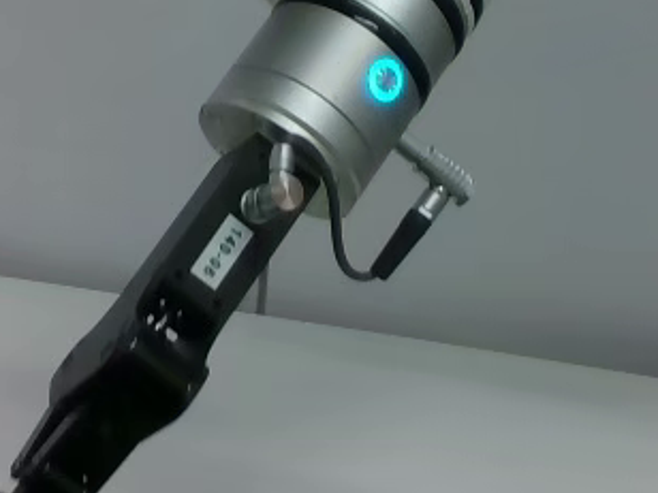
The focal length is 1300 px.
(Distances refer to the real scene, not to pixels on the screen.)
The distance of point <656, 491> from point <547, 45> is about two hundred eighty-three millimetres.
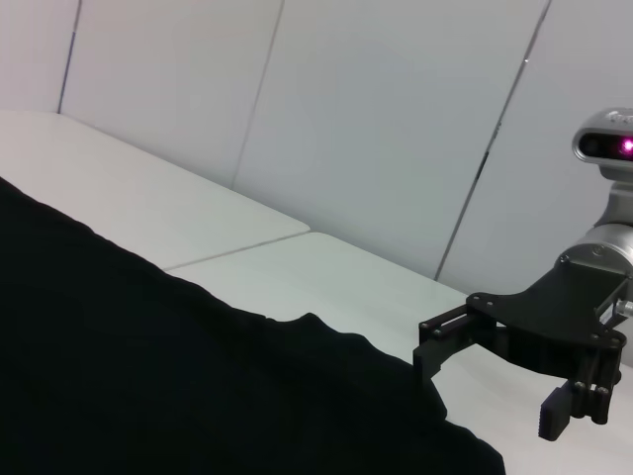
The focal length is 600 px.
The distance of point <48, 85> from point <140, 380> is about eight hundred seventy-two millimetres.
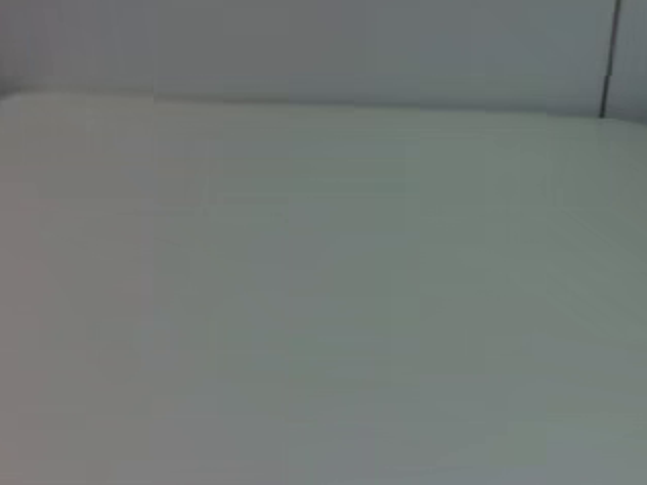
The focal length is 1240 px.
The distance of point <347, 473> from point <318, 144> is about three hundred thirty-four millimetres.
